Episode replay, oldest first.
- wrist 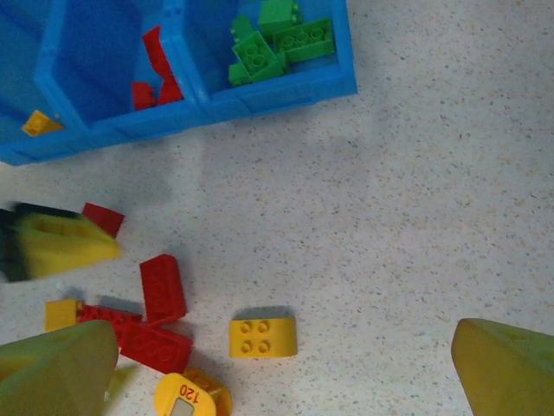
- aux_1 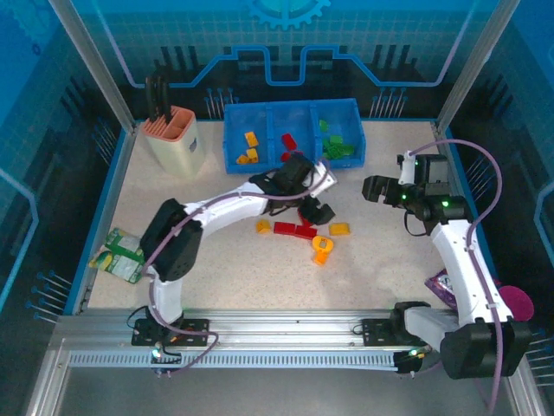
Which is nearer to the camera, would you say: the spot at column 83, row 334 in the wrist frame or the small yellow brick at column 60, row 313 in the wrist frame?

The spot at column 83, row 334 in the wrist frame

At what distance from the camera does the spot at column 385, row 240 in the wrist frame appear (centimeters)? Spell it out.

Thirty centimetres

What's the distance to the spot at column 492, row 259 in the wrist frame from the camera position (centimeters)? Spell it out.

Twenty-seven centimetres

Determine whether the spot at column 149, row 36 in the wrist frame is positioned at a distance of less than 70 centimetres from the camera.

Yes

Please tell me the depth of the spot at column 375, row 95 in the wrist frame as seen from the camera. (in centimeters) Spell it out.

Thirty-four centimetres

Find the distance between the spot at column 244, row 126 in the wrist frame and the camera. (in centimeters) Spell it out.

Thirty-eight centimetres

